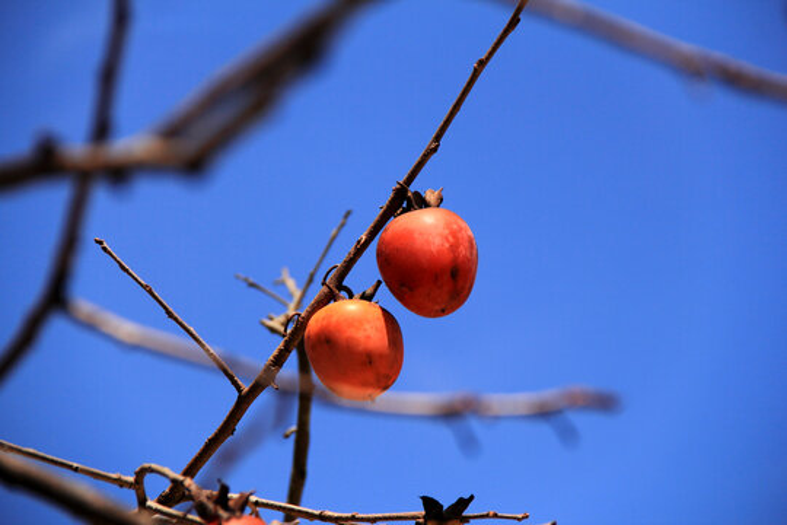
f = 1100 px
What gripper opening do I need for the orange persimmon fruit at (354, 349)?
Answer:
5.9 centimetres
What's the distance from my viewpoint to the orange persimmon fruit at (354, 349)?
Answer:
62.5 centimetres
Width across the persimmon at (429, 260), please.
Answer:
5.7 centimetres
